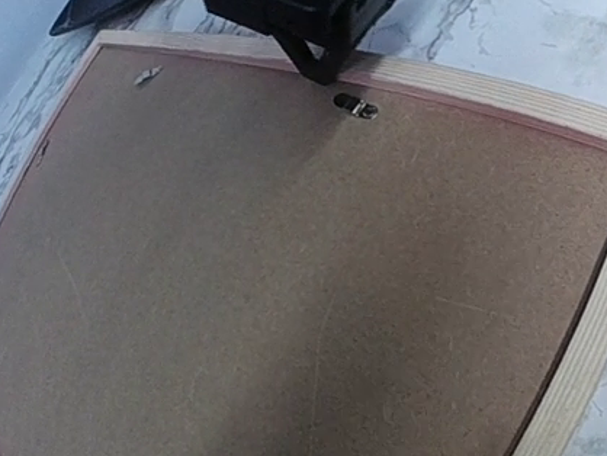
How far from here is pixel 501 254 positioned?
16.9cm

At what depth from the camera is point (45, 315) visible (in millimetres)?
295

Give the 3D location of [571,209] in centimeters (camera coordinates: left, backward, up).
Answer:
(-9.9, -16.2, 0.8)

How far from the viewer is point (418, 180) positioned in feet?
0.645

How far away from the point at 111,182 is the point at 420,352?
0.228 metres

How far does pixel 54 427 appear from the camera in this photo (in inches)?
10.08

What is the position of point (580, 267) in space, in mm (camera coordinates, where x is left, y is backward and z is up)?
(-97, -153, -13)

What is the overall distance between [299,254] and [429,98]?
0.091 metres

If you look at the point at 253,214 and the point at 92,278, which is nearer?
the point at 253,214

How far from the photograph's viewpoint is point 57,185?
1.133 ft

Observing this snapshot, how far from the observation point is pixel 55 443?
9.91 inches

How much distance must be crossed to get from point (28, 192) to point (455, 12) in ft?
1.152

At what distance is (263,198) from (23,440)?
0.756 feet

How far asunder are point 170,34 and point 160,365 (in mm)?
242

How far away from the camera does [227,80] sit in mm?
282

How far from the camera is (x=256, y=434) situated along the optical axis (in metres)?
0.190

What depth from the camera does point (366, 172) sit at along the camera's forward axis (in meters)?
0.210

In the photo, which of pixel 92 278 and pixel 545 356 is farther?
pixel 92 278

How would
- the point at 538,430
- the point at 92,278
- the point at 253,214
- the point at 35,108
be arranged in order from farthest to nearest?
the point at 35,108, the point at 92,278, the point at 253,214, the point at 538,430

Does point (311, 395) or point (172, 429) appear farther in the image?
point (172, 429)

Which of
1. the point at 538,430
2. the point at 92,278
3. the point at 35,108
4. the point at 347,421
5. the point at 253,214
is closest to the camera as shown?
the point at 538,430

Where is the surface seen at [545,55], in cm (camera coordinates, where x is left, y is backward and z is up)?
(-10.7, -19.4, 8.0)

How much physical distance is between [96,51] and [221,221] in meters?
0.274
